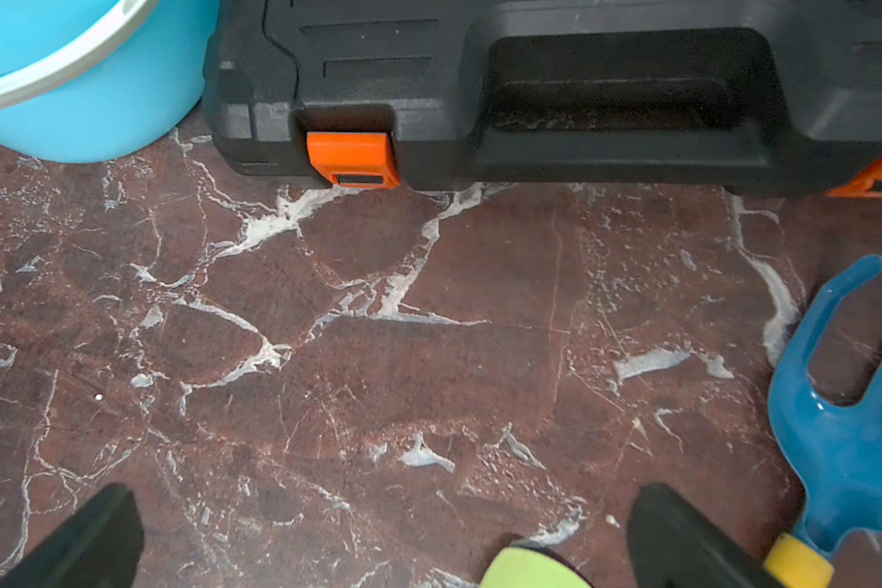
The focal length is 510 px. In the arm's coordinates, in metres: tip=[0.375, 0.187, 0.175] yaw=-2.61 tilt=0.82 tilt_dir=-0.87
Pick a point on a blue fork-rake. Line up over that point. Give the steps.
Blue fork-rake: at (873, 488)
Going straight down, the gripper lands at: (441, 452)
Gap right in the image ≈ 0.172 m
Gap up in the image ≈ -0.008 m
Image right, in the arm's axes = (cos(yaw), sin(yaw)) = (cos(-2.61), sin(-2.61)) = (-0.862, -0.507)
Image up, in the arm's axes = (-sin(yaw), cos(yaw)) = (0.507, -0.862)
Move = gap right * image right + gap up * image up = 0.172 * (-0.862, -0.507) + (-0.008) * (0.507, -0.862) = (-0.152, -0.080) m
New position = tip + move = (0.375, 0.187) + (-0.152, -0.080) = (0.223, 0.107) m
Length of the move = sqrt((-0.152)^2 + (-0.080)^2) = 0.172 m
Lined up to begin with (within 0.02 m)? 0.172 >= 0.02, so no
